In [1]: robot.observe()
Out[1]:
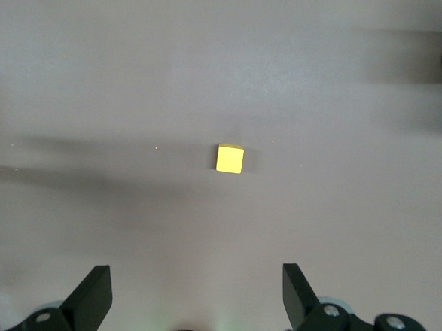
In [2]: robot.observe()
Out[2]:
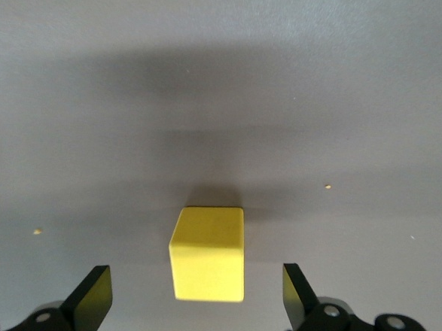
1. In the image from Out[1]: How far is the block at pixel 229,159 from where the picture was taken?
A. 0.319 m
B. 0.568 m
B.
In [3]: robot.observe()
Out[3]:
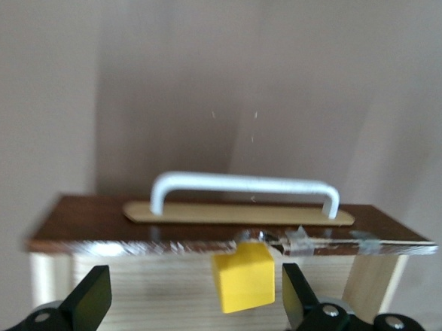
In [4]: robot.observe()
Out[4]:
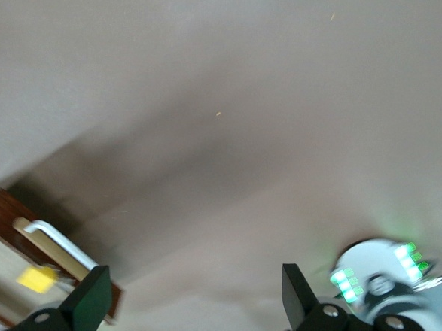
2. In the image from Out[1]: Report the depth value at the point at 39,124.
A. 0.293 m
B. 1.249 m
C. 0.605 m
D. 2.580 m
C.
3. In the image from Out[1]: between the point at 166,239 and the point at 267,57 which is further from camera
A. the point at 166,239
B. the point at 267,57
A.
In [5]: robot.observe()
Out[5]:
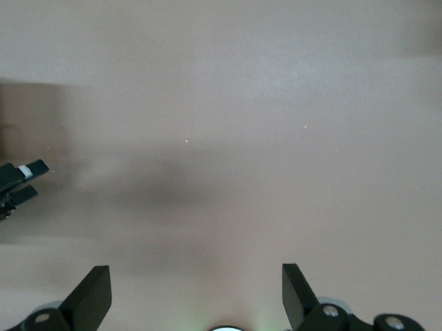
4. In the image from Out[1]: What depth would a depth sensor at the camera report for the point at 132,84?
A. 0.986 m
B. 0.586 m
B.
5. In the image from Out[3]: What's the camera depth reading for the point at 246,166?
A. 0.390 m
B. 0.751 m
A.
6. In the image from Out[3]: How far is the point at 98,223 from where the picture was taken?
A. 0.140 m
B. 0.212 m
B.
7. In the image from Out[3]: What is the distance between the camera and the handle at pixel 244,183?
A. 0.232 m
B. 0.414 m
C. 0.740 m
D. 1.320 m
A.
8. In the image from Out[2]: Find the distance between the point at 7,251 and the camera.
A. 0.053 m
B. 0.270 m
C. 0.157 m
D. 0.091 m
B.
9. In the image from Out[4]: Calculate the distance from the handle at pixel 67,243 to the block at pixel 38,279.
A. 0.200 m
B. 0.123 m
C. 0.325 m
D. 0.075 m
D.
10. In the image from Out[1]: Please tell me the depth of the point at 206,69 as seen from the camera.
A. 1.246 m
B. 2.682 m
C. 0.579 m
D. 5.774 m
C.
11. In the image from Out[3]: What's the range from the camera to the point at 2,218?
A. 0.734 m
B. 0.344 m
B.
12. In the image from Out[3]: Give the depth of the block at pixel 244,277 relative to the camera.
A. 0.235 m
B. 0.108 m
A.
